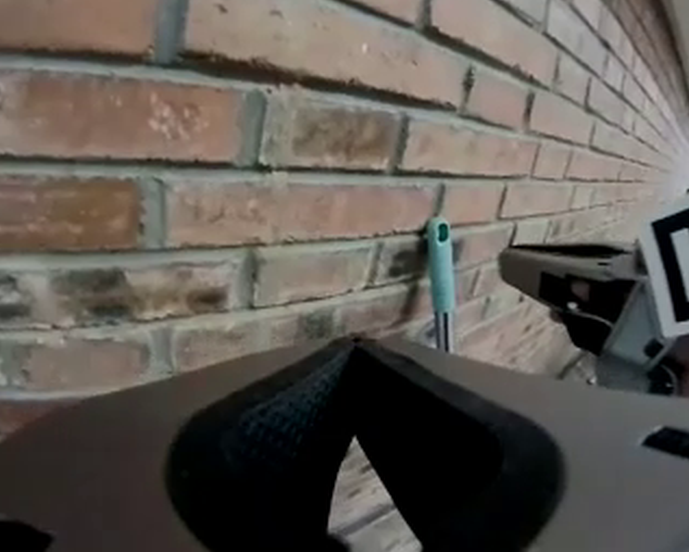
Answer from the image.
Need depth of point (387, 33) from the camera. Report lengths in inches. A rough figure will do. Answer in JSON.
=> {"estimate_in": 7}
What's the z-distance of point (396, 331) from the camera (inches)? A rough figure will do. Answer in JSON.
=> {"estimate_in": 15}
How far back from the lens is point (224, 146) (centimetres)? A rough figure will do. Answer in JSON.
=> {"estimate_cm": 18}
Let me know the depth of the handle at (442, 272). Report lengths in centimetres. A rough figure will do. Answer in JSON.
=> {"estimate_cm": 32}
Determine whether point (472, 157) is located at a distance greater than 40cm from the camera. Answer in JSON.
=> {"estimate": false}
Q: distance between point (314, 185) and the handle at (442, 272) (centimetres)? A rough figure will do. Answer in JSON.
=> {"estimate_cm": 16}
